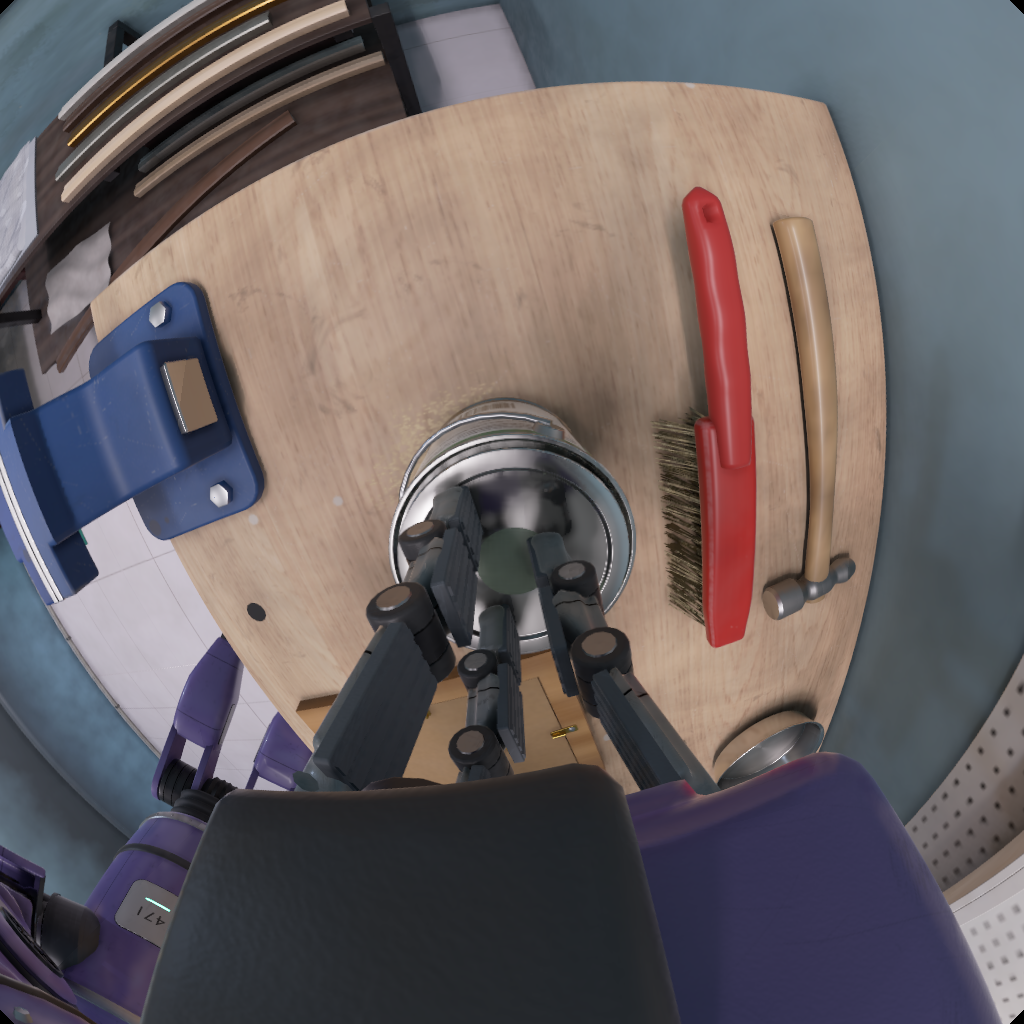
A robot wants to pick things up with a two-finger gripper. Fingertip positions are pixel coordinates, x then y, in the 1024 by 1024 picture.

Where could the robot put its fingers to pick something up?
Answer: [[654, 476], [767, 462]]

